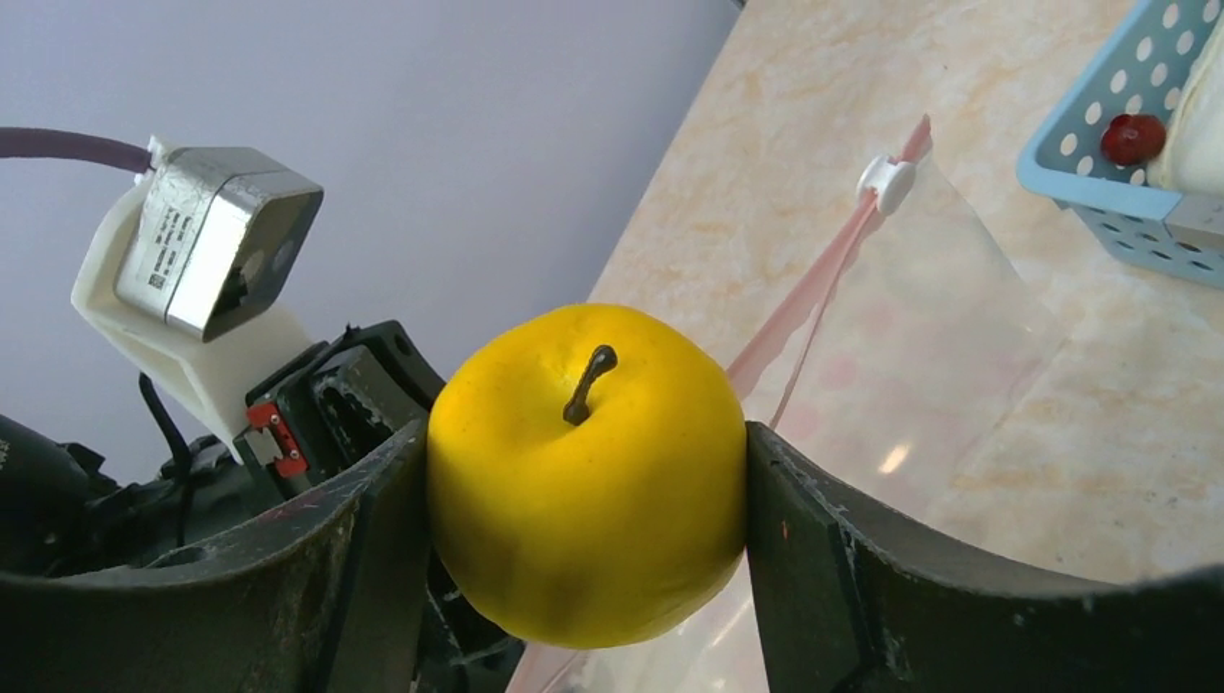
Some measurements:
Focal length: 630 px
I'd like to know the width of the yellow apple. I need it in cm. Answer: 6.4
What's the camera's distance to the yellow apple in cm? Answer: 11.6
